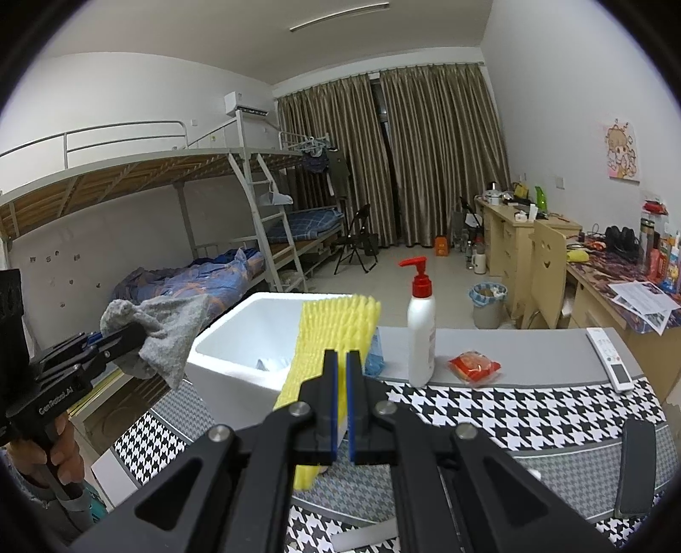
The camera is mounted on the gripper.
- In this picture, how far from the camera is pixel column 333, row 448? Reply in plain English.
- Pixel column 333, row 448 lies at roughly 6 centimeters from the camera.
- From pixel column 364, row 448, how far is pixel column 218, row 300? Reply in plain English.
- The actual distance between pixel column 364, row 448 and pixel column 218, row 300 is close to 152 centimeters.
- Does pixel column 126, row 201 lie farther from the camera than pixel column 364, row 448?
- Yes.
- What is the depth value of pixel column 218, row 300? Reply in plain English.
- In camera coordinates, pixel column 218, row 300 has a depth of 141 centimeters.
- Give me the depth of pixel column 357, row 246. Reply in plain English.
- Pixel column 357, row 246 has a depth from the camera of 359 centimeters.
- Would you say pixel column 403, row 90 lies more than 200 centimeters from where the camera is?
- Yes.
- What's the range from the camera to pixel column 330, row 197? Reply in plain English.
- Pixel column 330, row 197 appears at a camera distance of 379 centimeters.
